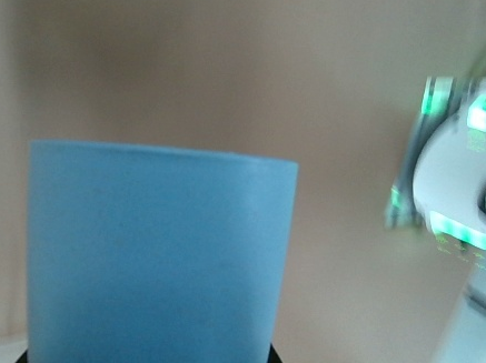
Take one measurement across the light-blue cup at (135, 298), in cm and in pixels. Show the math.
Real span ≈ 6.3 cm
Edges: (28, 295), (277, 303)
Apparent span = sqrt((277 - 28)^2 + (303 - 295)^2) = 249 px
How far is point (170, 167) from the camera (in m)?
0.086
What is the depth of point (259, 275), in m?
0.102
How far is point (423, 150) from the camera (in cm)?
53.7
